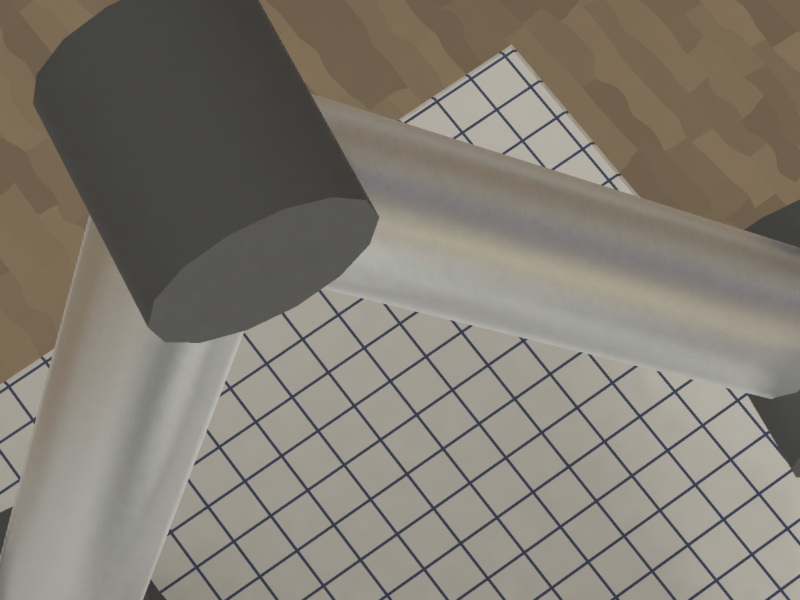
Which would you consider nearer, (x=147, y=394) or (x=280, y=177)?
(x=280, y=177)

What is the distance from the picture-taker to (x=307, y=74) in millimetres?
1903

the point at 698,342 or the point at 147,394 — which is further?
the point at 698,342

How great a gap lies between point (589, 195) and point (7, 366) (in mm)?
1072

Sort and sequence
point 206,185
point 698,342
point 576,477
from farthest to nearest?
point 576,477 > point 698,342 > point 206,185

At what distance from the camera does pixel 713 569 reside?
1077mm

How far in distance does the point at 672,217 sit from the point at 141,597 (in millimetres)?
224

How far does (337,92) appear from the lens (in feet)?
6.23

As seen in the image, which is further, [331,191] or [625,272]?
[625,272]

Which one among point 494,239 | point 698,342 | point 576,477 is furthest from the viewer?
point 576,477

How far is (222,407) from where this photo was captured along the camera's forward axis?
1.10 m

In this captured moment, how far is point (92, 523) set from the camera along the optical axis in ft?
2.79

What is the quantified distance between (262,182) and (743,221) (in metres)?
1.21

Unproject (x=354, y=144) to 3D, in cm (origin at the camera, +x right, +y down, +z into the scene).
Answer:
(-1.1, -3.9, 72.6)

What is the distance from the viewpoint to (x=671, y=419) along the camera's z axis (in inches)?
43.27

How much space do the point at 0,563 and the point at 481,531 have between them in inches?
8.60

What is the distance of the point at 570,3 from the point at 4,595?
3.478ft

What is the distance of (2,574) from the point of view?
92.5 cm

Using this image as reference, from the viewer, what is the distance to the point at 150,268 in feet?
2.26

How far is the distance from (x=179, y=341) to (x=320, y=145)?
0.206 feet

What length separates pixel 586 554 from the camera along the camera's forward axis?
107.9cm

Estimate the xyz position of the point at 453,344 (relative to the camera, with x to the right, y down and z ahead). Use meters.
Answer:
(0.020, 0.017, 1.111)

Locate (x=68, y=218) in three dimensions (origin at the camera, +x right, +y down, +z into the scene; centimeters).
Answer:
(-21.3, -5.2, 186.6)
